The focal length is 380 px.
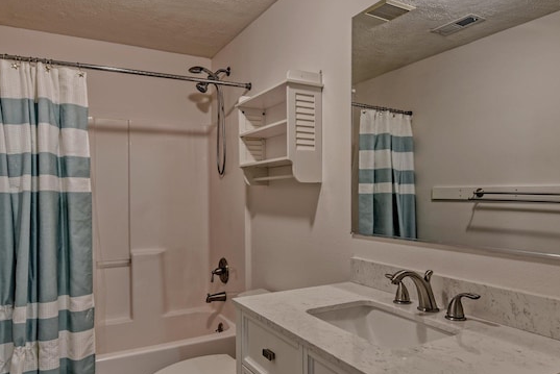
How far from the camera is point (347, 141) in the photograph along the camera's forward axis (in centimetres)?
167

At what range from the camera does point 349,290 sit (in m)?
1.48

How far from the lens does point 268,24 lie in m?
2.29

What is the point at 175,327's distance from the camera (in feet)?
9.64

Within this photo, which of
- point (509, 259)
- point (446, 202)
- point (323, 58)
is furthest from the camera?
point (323, 58)

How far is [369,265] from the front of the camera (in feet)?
4.97

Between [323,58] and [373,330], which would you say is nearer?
[373,330]

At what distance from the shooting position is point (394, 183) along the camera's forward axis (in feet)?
4.93

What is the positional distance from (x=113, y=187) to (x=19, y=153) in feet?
3.18

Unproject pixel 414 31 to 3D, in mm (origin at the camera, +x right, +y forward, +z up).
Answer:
(493, 1434, 569)

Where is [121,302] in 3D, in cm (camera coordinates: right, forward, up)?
(-118, 280, -86)

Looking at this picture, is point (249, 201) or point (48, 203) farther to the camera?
point (249, 201)

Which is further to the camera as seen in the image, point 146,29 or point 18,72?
point 146,29

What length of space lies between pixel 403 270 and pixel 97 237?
7.44 ft

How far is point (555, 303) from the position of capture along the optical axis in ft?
3.16

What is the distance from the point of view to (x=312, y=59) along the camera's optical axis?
6.24ft

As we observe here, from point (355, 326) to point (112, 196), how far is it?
2170 millimetres

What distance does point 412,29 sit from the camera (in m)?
1.44

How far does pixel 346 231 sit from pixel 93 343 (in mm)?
1470

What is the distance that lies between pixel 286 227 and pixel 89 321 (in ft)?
3.79

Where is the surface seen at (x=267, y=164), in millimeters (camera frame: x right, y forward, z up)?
(-65, 1997, 118)

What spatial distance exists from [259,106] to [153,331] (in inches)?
74.4

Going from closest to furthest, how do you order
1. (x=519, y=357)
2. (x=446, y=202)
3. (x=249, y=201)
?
(x=519, y=357), (x=446, y=202), (x=249, y=201)
